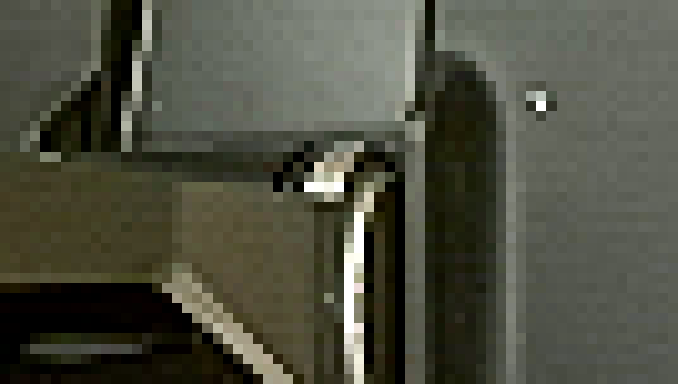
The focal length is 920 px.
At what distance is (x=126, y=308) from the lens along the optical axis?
305 millimetres

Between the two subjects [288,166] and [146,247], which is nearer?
[146,247]

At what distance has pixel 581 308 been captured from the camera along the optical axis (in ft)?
1.272

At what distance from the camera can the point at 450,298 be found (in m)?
0.388

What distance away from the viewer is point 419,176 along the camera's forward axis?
0.375 meters

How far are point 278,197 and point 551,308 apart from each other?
0.142 meters

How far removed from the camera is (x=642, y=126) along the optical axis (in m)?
0.391

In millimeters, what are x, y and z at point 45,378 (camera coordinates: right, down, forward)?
(-76, 49, 240)

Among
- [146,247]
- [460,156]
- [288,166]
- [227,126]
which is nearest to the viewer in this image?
[146,247]

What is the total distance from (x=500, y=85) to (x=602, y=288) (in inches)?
3.85

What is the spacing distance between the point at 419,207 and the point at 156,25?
0.232 meters

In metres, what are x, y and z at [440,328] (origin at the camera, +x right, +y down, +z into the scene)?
(0.041, 0.056, 0.384)

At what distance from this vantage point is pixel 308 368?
1.089 ft

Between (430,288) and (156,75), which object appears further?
(156,75)

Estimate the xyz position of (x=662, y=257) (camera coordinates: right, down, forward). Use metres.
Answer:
(0.132, 0.026, 0.381)

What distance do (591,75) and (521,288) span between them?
0.320ft

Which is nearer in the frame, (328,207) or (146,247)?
(146,247)

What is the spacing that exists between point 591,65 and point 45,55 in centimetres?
30.0

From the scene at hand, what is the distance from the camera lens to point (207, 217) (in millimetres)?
284

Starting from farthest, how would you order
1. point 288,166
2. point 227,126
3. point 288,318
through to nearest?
point 227,126 → point 288,166 → point 288,318

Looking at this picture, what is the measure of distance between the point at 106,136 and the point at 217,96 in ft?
0.212

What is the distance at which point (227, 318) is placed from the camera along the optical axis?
0.968 ft

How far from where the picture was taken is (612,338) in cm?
38.2
